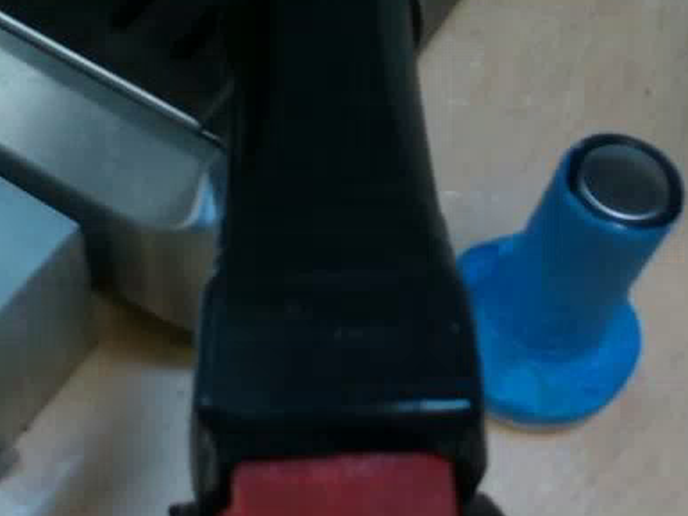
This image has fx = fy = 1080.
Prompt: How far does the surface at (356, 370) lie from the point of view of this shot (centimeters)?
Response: 9.7 centimeters

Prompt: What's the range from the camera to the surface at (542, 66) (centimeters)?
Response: 32.9 centimeters

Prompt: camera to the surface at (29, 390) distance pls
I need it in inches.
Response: 9.3 inches

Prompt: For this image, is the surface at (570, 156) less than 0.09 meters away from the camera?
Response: No

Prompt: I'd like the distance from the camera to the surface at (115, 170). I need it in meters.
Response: 0.224 meters

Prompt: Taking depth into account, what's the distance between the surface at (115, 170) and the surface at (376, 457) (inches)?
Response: 5.6 inches

